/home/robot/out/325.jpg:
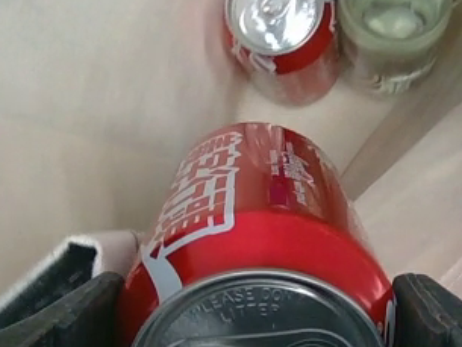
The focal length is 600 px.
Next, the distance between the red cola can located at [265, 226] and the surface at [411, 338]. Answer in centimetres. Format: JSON {"answer_cm": 3.9}
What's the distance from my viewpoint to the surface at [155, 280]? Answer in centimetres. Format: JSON {"answer_cm": 12.2}
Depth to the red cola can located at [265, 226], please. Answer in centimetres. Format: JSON {"answer_cm": 12.3}
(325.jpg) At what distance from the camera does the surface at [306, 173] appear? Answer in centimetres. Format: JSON {"answer_cm": 15.4}
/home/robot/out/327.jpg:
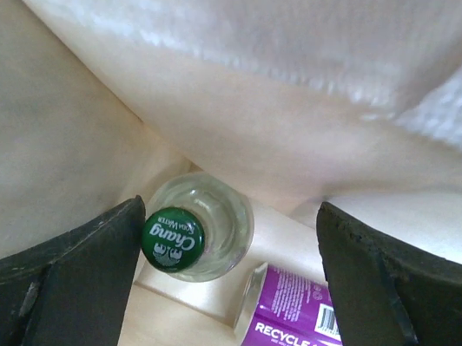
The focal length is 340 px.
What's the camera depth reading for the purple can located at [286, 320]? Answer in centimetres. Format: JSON {"answer_cm": 23.3}
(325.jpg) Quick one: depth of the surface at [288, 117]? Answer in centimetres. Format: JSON {"answer_cm": 43.5}
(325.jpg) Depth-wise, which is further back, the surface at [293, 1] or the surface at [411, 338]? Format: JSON {"answer": "surface at [293, 1]"}
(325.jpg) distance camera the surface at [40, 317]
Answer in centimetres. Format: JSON {"answer_cm": 11.1}
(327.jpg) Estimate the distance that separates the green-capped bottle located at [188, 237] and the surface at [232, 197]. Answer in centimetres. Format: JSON {"answer_cm": 4.8}
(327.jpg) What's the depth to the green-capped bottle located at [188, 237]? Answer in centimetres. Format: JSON {"answer_cm": 13.9}
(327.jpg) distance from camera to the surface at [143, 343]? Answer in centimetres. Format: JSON {"answer_cm": 22.6}
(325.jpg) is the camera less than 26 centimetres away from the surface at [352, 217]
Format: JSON {"answer": true}
